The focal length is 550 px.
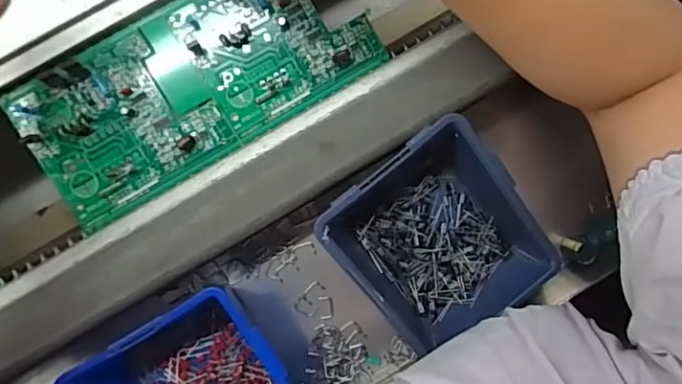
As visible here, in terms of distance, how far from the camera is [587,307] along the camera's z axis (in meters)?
0.359

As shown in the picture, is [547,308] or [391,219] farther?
[391,219]

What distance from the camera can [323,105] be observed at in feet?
1.150

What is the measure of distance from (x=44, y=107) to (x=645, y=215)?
35.1 centimetres

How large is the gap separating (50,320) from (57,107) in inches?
5.09

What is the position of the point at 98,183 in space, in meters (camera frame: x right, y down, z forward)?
(-0.149, -0.005, 0.356)

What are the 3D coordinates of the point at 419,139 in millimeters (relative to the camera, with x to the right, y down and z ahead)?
(50, -33, 341)

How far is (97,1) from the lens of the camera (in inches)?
13.38

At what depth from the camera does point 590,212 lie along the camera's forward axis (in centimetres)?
41.1

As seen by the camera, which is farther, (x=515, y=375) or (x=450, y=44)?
(x=450, y=44)

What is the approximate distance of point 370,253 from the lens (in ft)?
1.304

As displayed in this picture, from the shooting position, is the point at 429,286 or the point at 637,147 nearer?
the point at 637,147

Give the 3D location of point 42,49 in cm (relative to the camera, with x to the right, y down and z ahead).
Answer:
(-17.1, -8.2, 33.8)

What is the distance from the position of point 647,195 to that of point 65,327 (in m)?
0.347

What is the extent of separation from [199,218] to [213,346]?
11.4cm

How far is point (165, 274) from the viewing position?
13.66 inches

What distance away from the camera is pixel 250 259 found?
40.8 cm

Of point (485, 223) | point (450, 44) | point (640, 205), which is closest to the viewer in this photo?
point (640, 205)

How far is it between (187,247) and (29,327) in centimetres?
10.5

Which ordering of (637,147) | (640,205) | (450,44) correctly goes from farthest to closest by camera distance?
(450,44)
(637,147)
(640,205)

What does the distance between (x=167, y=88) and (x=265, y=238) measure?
12.4cm

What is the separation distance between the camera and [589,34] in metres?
0.288

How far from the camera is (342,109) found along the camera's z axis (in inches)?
13.62
